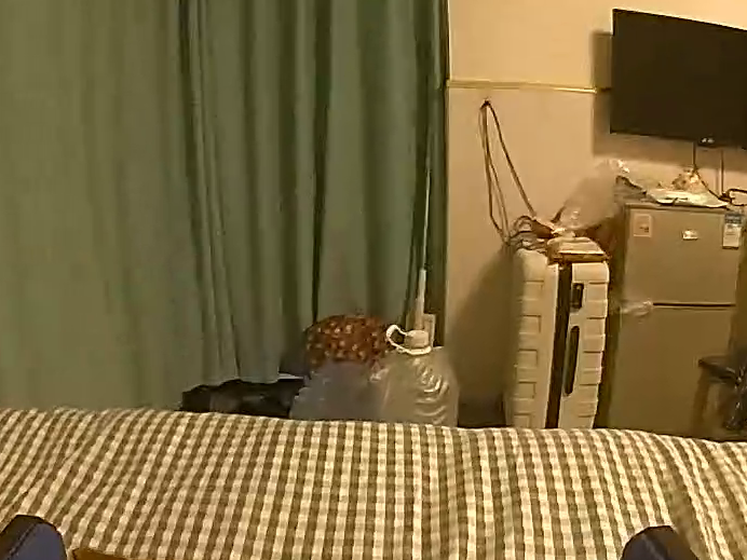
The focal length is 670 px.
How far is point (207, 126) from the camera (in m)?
2.317
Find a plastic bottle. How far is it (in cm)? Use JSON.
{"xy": [415, 379], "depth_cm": 179.2}
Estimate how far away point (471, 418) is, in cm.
238.5
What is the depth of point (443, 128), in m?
2.233
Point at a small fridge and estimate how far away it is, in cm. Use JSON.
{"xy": [673, 276], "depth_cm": 186.1}
